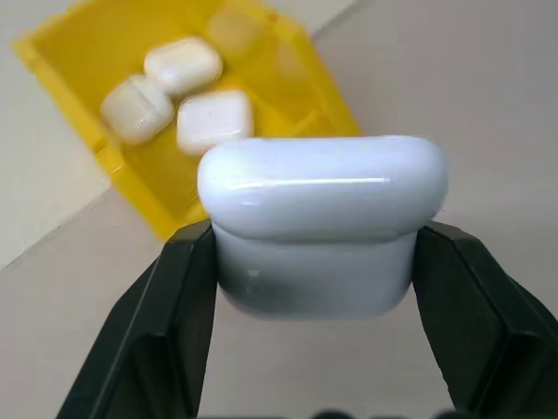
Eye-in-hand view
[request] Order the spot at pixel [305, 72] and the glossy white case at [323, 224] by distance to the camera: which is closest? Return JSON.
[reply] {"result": "glossy white case at [323, 224]"}
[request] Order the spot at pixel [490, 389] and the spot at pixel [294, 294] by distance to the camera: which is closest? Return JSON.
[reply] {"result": "spot at pixel [490, 389]"}
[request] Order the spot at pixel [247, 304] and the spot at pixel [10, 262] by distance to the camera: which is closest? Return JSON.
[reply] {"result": "spot at pixel [247, 304]"}
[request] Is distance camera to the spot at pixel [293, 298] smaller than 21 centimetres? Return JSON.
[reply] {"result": true}
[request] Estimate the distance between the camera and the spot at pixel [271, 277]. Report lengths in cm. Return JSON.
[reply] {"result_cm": 8.4}
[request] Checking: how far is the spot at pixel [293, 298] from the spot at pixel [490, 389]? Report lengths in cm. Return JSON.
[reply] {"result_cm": 4.2}
